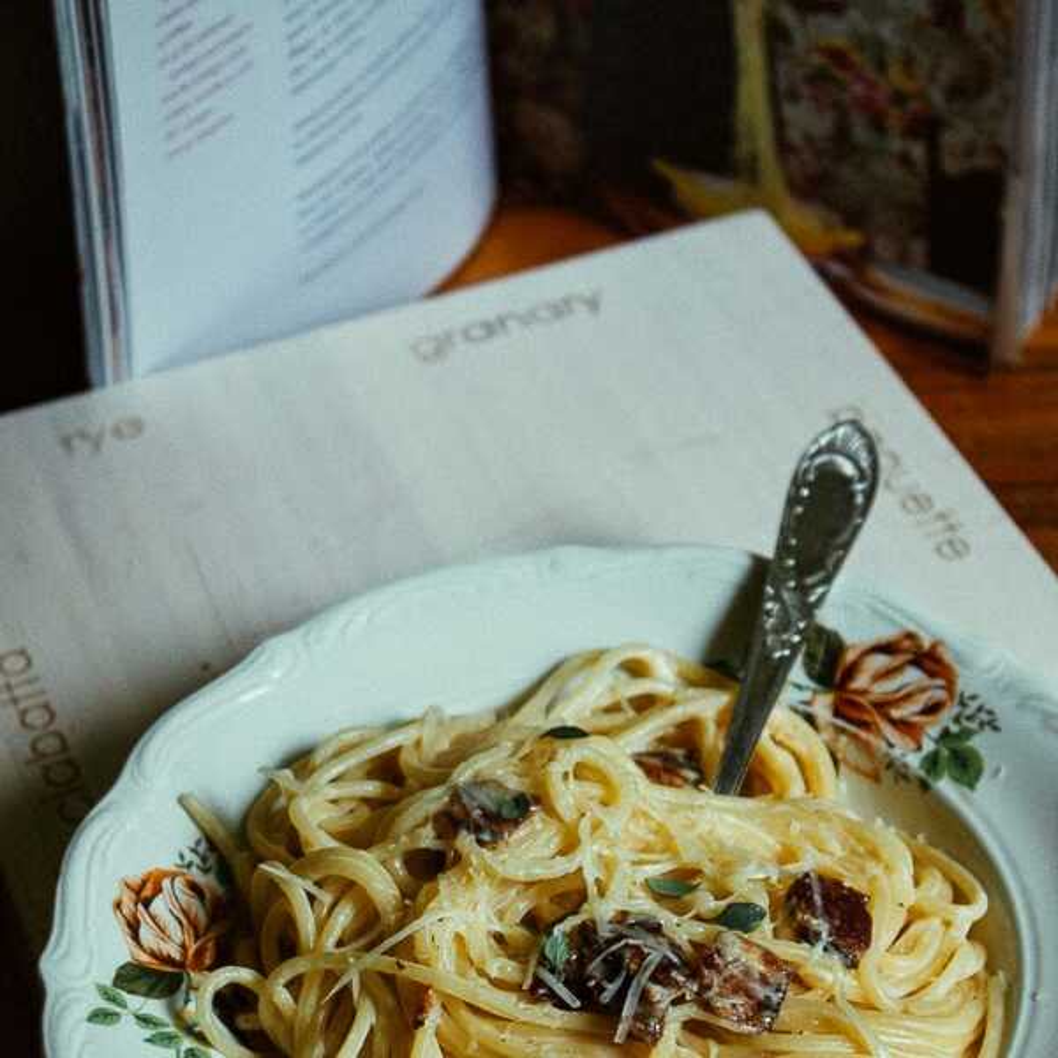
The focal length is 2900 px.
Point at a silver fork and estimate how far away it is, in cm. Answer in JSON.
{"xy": [801, 579], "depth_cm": 71.3}
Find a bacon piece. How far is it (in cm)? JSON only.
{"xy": [621, 972], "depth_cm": 63.4}
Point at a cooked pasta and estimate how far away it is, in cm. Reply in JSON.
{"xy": [593, 893], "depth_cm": 65.5}
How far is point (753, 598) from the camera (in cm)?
72.3
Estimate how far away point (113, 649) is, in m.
0.775
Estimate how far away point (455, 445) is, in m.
0.844
